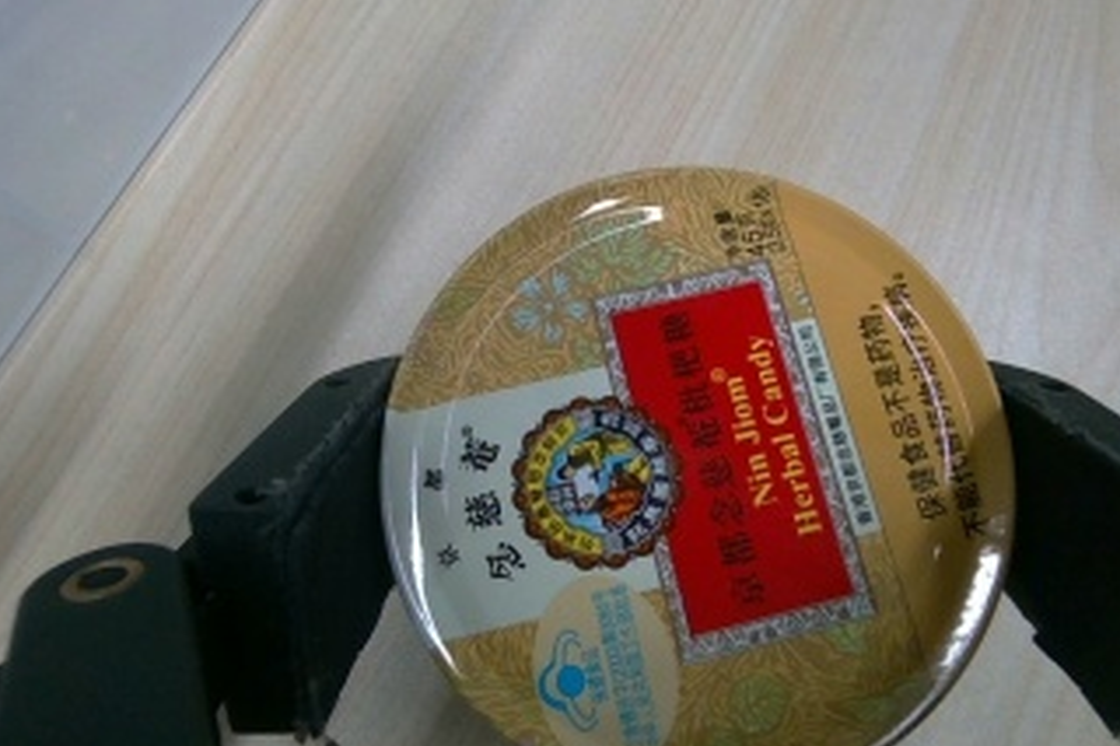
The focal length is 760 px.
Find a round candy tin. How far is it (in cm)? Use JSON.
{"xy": [701, 457], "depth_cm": 8.0}
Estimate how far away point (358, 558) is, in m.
0.080
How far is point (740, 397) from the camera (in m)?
0.081
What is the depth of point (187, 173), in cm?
13.5
